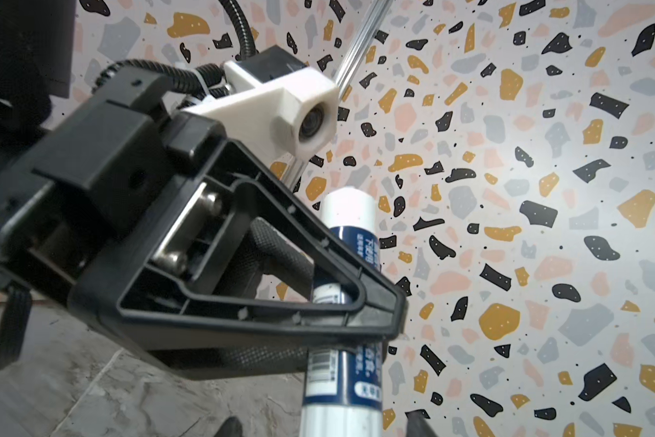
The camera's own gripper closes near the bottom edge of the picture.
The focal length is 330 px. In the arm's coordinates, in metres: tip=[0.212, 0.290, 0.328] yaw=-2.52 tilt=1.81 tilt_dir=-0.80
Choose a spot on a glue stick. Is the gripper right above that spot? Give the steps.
Glue stick: at (342, 360)
Where the gripper would land: (320, 432)
Gap right in the image ≈ -0.003 m
Gap up in the image ≈ 0.008 m
Image right, in the arm's axes = (cos(yaw), sin(yaw)) = (cos(-2.52), sin(-2.52)) = (-0.813, -0.582)
Image up, in the arm's axes = (-sin(yaw), cos(yaw)) = (0.582, -0.813)
Move = gap right × image right + gap up × image up = -0.003 × (-0.813, -0.582) + 0.008 × (0.582, -0.813) = (0.007, -0.005) m
New position = tip + move = (0.212, 0.290) + (0.007, -0.005) = (0.219, 0.285) m
Length of the move = √(0.007² + (-0.005)²) = 0.009 m
Lined up (within 0.02 m)? 0.009 < 0.02, so yes
